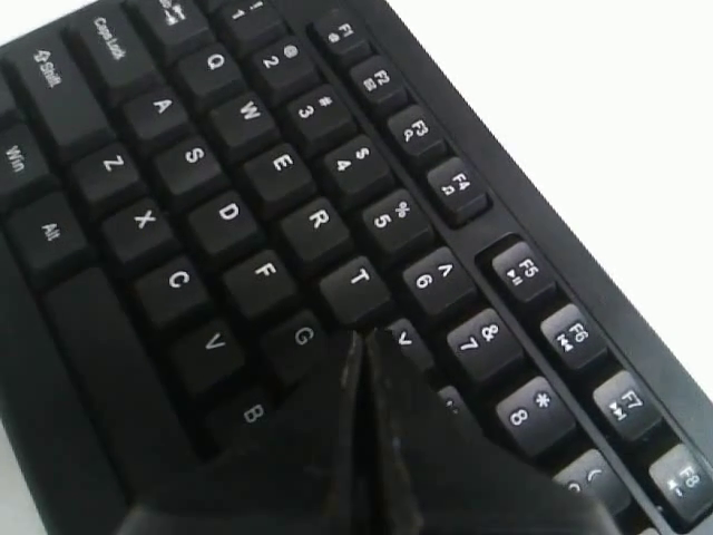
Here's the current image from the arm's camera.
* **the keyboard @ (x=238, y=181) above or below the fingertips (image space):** above
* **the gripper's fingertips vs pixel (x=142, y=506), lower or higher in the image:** higher
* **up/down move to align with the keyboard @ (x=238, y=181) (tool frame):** up 4 cm
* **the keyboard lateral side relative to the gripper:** left
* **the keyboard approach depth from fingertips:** 4 cm
